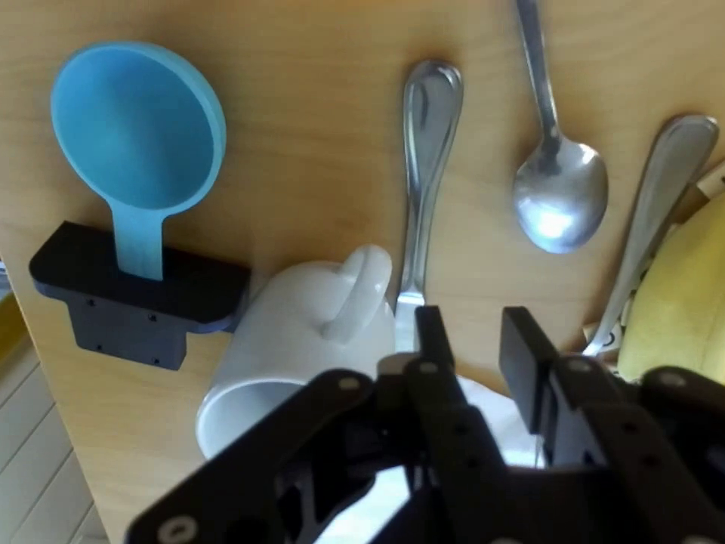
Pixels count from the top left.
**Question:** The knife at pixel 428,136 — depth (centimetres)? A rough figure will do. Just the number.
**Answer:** 25

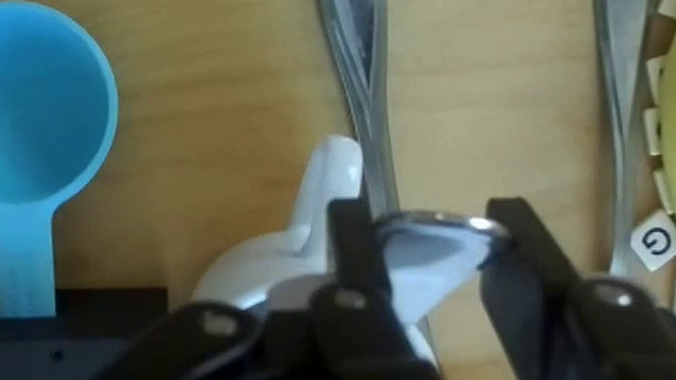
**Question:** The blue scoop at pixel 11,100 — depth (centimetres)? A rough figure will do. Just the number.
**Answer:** 34

